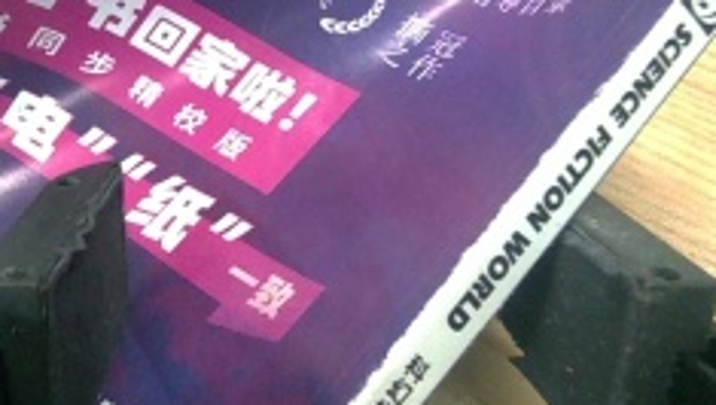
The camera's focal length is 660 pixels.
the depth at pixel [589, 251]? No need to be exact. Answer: 8 cm
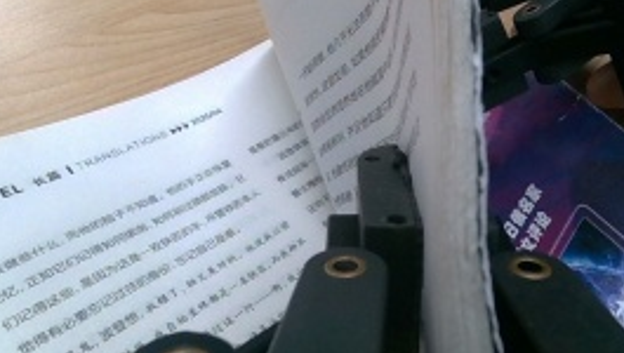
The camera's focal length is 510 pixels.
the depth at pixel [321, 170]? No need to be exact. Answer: 16 cm
